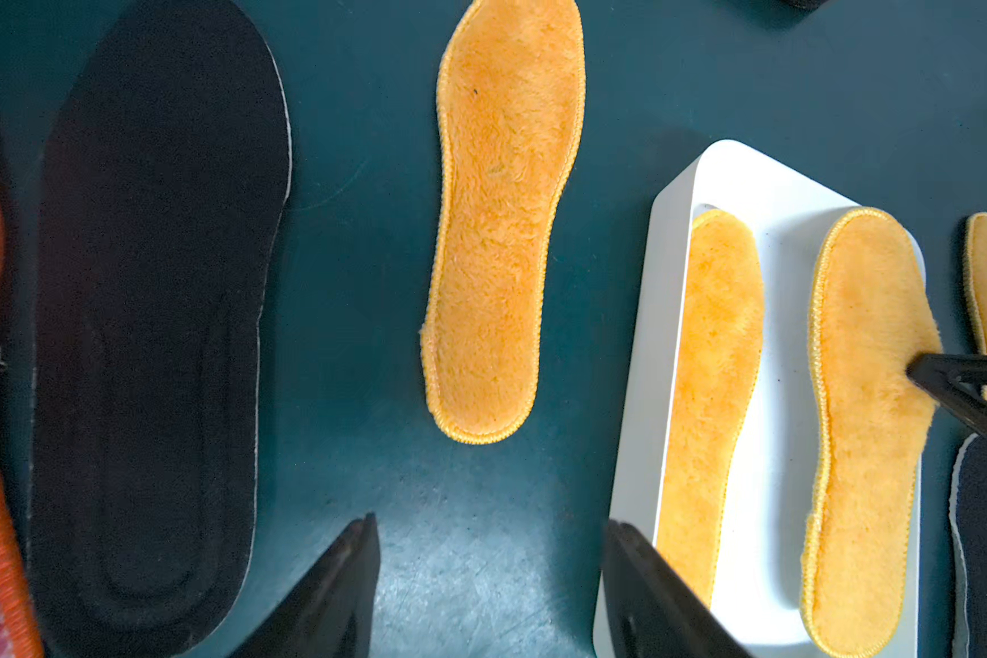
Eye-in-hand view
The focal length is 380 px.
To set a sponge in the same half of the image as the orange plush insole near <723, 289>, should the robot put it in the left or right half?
right
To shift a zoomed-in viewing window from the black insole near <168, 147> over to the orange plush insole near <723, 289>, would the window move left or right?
right
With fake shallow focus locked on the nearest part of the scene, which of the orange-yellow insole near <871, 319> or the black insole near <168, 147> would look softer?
the orange-yellow insole
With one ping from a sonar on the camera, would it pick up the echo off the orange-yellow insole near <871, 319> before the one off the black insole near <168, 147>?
no
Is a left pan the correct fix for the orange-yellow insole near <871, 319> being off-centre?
no
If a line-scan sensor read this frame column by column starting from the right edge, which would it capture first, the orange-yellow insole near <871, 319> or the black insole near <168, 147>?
the orange-yellow insole
